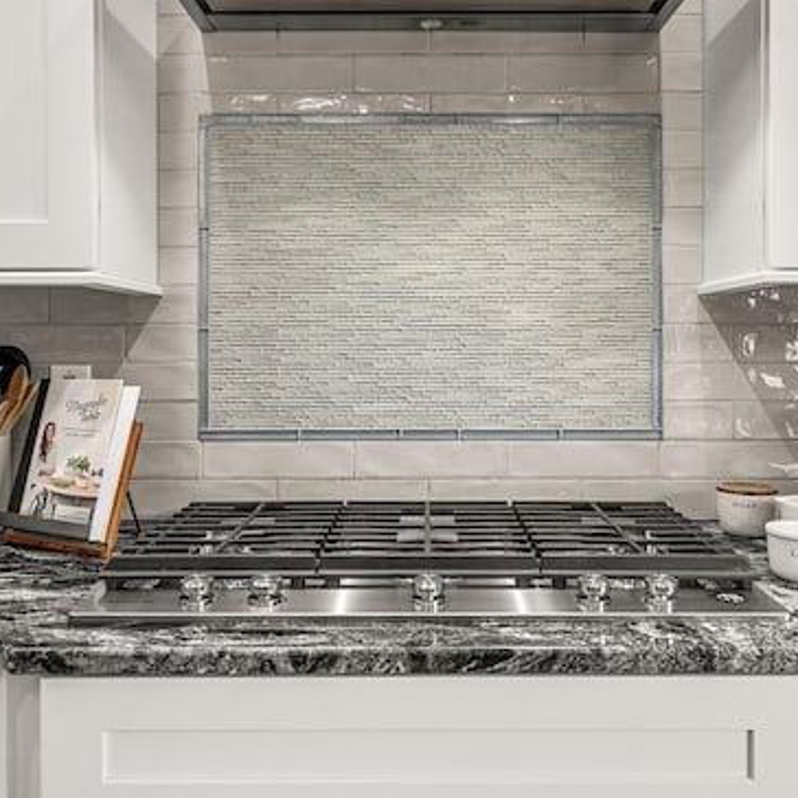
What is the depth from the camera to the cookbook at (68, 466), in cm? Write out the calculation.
Opposite edges: (86, 377), (49, 545)
Physical span across the line of sight ≈ 32.6 cm
Span in the image = √((86 - 49)² + (545 - 377)²) = 172 px
Focal length ≈ 940 px
Depth = focal length × physical span / span in the image = 940 × 32.6 / 172 = 178.2 cm
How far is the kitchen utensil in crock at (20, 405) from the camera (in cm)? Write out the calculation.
Opposite edges: (28, 376), (2, 435)
Physical span across the line of sight ≈ 13.5 cm
Span in the image = √((28 - 2)² + (435 - 376)²) = 64 px
Depth = focal length × physical span / span in the image = 940 × 13.5 / 64 = 198.3 cm
